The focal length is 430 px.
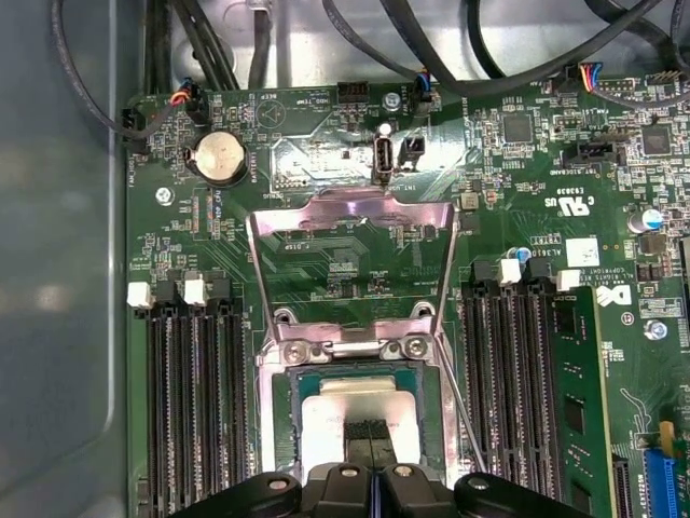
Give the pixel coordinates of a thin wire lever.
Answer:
(458,406)

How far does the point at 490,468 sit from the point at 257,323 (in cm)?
10.6

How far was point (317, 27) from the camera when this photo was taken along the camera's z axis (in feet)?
0.64

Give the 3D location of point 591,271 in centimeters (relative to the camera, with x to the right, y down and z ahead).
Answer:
(10.1, 0.3, 17.2)

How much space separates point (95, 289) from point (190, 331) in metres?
0.04

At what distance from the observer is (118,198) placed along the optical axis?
0.559 ft

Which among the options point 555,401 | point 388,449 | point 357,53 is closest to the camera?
point 388,449

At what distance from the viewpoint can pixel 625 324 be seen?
0.17 m

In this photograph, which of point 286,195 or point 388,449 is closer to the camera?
point 388,449

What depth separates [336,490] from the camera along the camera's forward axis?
0.10m

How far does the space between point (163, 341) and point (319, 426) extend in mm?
69

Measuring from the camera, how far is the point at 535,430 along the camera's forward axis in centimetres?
16.3

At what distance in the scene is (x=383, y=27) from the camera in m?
0.20

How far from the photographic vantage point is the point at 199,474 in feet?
0.54

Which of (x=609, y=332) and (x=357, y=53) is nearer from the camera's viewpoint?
(x=609, y=332)

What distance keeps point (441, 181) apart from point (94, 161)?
0.13 meters

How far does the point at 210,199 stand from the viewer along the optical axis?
0.17 metres

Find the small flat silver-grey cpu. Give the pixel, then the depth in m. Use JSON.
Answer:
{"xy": [361, 401], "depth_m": 0.160}

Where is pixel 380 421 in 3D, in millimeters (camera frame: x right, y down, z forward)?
(14, 58, 156)
